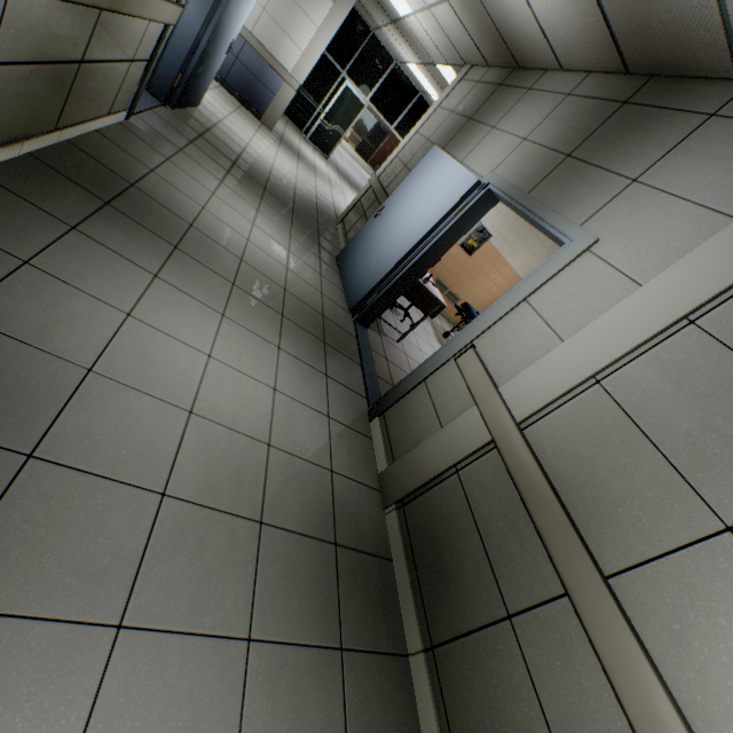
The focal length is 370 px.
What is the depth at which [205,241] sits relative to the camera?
3.28 m

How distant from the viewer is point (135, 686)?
119 cm

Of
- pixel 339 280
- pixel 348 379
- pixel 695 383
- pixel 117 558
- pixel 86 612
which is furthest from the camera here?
pixel 339 280

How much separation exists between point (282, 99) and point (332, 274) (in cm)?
558

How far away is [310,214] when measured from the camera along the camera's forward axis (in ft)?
20.7

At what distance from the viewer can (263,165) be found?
20.3ft

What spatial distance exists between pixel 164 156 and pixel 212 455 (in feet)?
11.3

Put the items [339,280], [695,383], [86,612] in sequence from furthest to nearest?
[339,280] > [695,383] > [86,612]

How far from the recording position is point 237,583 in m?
1.62

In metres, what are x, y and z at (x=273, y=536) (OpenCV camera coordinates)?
(-0.48, 0.88, 1.89)

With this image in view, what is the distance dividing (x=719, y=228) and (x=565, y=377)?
3.46 feet

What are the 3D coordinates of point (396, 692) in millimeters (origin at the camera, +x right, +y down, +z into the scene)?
(151, 1620, 1822)

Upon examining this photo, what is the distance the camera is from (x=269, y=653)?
1.53 metres

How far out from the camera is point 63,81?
2.34 metres

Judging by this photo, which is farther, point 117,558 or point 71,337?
point 71,337

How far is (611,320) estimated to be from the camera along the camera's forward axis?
6.74 ft

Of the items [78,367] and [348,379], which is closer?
[78,367]

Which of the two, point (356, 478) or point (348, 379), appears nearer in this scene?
point (356, 478)

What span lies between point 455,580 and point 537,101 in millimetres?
4537

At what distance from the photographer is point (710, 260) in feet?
5.97

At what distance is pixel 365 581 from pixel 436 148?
16.0 ft

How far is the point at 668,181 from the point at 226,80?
8795 mm

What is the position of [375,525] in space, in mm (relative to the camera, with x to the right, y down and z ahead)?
(58, 1075, 2484)
